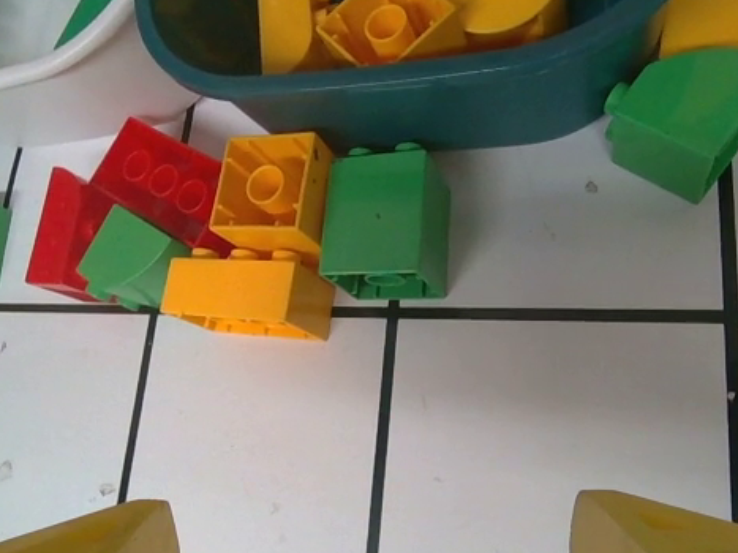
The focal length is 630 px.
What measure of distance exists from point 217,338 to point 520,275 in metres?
0.11

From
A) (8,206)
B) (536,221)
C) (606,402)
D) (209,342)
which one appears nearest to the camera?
(606,402)

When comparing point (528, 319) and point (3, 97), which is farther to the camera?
point (3, 97)

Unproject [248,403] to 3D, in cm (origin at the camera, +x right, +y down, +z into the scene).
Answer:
(-4.3, 4.5, 21.9)

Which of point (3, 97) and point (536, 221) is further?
point (3, 97)

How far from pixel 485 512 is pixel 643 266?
0.09m

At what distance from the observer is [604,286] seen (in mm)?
189

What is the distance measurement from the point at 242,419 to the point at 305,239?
7.3 cm

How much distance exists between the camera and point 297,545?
198 millimetres

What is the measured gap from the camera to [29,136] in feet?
0.92

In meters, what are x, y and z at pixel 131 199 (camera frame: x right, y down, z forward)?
(-0.090, -0.029, 0.235)

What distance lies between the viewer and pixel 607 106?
17.8 cm

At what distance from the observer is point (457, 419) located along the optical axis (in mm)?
192

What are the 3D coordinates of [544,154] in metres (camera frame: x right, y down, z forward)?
(0.058, -0.040, 0.207)

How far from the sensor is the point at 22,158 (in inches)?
11.78

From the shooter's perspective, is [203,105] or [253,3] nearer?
[253,3]

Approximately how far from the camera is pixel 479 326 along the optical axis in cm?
19.9

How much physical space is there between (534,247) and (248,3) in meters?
0.14

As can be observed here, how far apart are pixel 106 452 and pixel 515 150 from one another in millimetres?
187

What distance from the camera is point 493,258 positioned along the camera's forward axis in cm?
20.3

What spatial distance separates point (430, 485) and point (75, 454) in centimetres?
14.3

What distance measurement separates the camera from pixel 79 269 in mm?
223

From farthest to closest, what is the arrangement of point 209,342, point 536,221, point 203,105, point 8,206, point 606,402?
point 8,206
point 203,105
point 209,342
point 536,221
point 606,402
